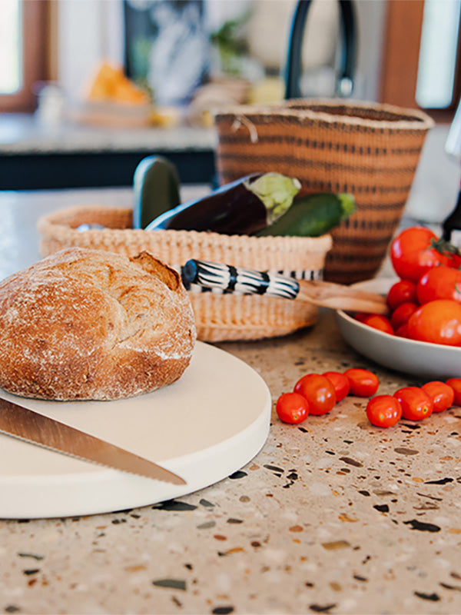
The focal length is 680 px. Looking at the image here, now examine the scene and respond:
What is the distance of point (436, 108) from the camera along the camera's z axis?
3.94 meters

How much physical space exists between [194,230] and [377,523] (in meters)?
0.48

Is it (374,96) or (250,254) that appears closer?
(250,254)

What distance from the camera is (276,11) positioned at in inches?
148

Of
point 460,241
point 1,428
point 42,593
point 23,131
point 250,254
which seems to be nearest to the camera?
point 42,593

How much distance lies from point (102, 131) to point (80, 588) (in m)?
2.81

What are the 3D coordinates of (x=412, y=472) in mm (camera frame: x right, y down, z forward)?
(156, 141, 586)

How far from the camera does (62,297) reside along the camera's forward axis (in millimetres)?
614

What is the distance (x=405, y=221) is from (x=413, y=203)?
3.9 inches

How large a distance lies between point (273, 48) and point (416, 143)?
2959mm

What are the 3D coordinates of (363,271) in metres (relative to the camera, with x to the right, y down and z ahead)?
(0.23, -0.06, 1.17)

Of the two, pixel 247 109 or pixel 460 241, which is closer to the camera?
pixel 247 109

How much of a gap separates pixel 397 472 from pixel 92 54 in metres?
3.66

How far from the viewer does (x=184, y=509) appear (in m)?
0.52

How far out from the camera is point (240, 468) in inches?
22.6

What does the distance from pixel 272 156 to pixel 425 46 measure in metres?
3.11

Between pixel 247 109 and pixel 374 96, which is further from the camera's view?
pixel 374 96

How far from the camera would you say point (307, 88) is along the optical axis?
12.2 ft

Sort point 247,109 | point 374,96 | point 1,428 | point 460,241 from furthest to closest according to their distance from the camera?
point 374,96
point 460,241
point 247,109
point 1,428

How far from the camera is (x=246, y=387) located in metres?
0.66

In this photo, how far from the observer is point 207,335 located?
0.88 meters

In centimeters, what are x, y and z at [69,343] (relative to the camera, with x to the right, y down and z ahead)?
(-14, 3, 60)

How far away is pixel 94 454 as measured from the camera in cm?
51
